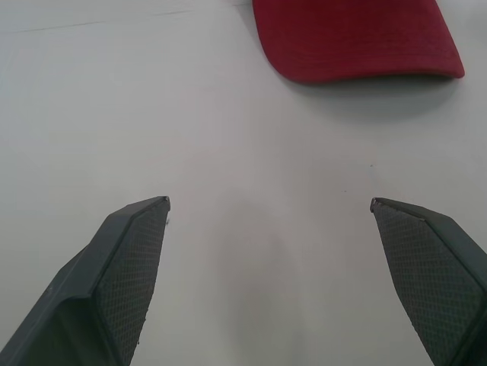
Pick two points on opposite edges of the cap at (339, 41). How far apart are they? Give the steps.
Actual span ~ 14.9 cm
Endpoints: (261, 41), (453, 41)
Span in pixels = 453 - 261 = 192 px
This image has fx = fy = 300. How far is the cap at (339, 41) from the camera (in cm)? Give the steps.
Distance from the camera = focal length * actual span / span in pixels = 300 * 14.9 / 192 = 23.3 cm
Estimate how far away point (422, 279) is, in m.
0.073
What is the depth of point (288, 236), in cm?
14.9
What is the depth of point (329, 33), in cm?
22.6
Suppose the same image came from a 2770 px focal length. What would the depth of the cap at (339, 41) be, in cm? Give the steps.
Distance from the camera = focal length * actual span / span in pixels = 2770 * 14.9 / 192 = 215.0 cm
